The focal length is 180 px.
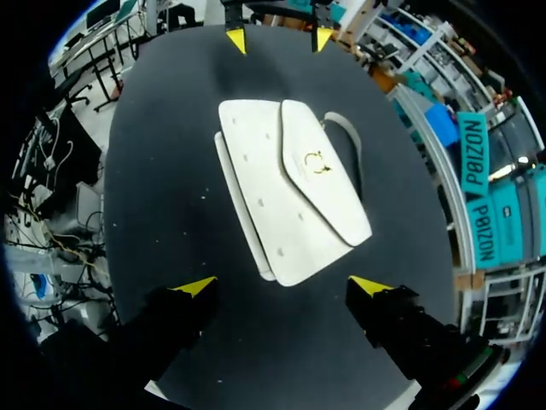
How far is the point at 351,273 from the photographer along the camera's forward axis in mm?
222

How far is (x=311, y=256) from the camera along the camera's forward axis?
152 mm

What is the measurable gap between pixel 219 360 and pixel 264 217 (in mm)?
173

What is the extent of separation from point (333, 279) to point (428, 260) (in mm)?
266

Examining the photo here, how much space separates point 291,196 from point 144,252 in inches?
6.72

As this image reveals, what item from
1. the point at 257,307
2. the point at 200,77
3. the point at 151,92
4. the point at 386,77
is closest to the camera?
the point at 257,307

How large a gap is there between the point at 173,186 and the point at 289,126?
149 mm

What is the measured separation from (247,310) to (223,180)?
15.0cm

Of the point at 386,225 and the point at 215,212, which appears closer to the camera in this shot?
the point at 215,212

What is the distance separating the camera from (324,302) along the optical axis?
7.89 inches

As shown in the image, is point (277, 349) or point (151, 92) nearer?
point (277, 349)

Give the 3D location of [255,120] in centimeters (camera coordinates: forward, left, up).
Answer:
(17.2, 2.9, 9.7)

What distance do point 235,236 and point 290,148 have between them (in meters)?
0.110

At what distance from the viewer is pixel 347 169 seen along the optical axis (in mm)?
265

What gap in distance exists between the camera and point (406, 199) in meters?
0.301

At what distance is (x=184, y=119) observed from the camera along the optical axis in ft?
0.679

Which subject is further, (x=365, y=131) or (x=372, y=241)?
(x=365, y=131)

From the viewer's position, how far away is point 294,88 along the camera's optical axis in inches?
11.27

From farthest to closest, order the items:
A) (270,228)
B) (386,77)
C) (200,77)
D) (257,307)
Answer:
(386,77), (200,77), (257,307), (270,228)

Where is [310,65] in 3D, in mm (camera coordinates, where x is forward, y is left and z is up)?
(336, -68, 363)

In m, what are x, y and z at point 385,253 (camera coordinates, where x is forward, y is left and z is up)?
(0.249, -0.163, -0.065)

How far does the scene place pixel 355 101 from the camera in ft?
1.112

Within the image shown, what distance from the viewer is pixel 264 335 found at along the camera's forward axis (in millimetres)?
170
